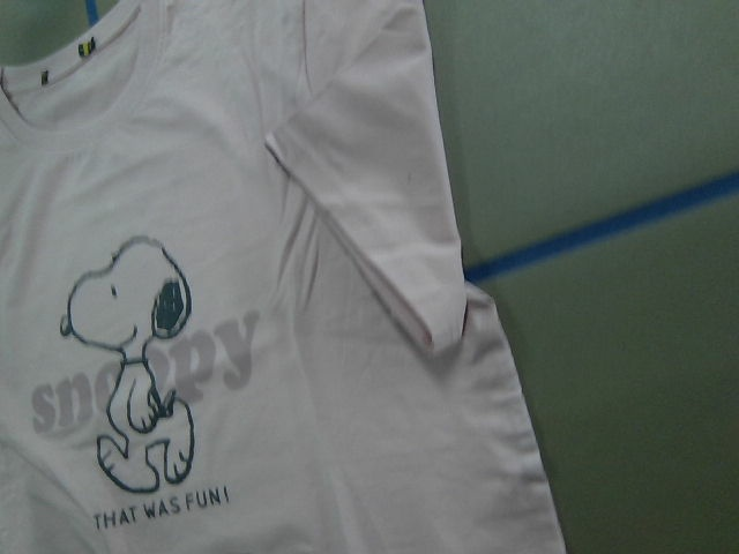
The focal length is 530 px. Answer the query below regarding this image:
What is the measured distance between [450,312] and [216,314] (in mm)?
157

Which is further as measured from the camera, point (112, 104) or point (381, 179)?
point (112, 104)

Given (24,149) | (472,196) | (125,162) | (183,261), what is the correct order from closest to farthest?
1. (472,196)
2. (183,261)
3. (125,162)
4. (24,149)

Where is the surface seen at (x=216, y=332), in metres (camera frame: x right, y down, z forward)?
(-0.099, 0.037, 0.343)

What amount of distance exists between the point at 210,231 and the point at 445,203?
0.519 ft

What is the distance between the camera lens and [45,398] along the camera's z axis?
0.393 meters

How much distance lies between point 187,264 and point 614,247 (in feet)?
0.855

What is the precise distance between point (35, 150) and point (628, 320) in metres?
0.444

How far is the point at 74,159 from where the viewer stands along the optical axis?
40.8 cm

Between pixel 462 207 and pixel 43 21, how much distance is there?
0.393m

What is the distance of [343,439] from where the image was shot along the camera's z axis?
0.992ft

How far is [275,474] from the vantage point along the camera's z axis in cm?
31.6

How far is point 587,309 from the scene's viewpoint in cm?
26.3

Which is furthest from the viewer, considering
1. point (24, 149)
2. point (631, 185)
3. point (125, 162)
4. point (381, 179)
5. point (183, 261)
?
point (24, 149)

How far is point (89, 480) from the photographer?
0.370 m

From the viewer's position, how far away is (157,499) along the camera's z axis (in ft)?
1.136

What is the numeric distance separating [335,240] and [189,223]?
0.110 metres

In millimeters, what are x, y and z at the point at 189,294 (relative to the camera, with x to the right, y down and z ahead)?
(-120, 13, 354)

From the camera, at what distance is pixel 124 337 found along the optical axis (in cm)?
37.1

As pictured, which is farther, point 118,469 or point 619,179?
point 118,469

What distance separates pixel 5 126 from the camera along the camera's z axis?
0.443 meters

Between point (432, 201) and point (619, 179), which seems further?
point (432, 201)

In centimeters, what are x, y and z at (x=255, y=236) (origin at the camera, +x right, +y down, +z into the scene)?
(-7.3, -2.5, 33.9)
